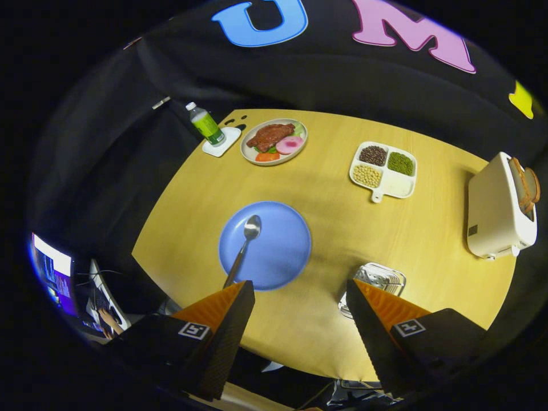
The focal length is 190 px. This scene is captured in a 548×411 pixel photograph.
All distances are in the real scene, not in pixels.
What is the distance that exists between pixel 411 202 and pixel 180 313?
432 mm

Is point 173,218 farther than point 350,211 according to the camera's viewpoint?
Yes

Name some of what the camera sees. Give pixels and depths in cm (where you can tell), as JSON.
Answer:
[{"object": "wire cutlery holder", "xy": [380, 279]}, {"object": "metal spoon", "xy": [244, 246], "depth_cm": 38.0}, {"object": "round blue plate", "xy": [279, 251], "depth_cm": 35.8}]

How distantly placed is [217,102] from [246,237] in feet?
2.44

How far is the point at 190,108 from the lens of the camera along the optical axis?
46.2 cm

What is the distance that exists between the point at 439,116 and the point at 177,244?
87.7cm

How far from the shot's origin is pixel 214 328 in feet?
0.24

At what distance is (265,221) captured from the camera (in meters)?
0.40

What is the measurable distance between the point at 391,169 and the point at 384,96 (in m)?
0.28

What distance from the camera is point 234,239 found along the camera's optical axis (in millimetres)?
402

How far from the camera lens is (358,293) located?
0.11 meters

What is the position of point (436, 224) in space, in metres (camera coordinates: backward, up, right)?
(-0.278, -0.042, 0.334)

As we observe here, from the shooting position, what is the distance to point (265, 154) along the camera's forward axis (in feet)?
1.66

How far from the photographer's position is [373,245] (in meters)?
0.31

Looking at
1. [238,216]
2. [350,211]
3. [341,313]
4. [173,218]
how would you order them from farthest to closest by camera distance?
[173,218], [238,216], [350,211], [341,313]

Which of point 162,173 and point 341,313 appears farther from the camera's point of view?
point 162,173

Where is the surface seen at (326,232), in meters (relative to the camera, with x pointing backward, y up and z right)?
(-0.353, -0.060, 0.101)

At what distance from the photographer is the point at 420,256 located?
0.26 m
